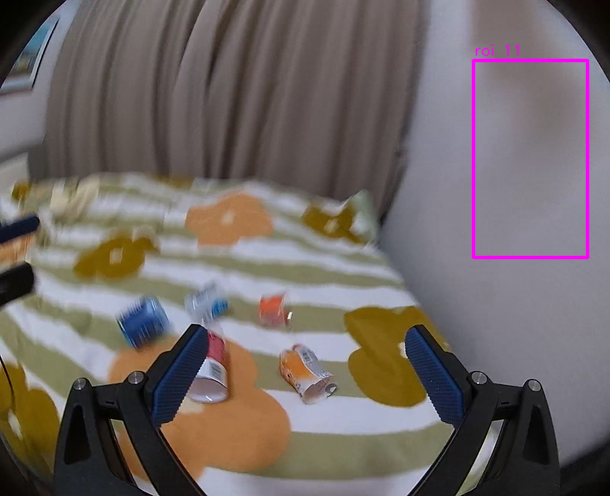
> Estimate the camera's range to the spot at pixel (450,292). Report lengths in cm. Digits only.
58.1
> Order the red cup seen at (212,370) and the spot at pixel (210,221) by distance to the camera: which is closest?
red cup seen at (212,370)
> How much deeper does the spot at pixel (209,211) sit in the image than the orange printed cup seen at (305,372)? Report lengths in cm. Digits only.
39.5
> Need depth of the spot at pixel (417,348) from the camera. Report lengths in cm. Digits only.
9.6
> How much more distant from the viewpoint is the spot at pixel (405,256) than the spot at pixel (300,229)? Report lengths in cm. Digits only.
13.9
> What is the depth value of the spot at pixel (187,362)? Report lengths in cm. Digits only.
8.4
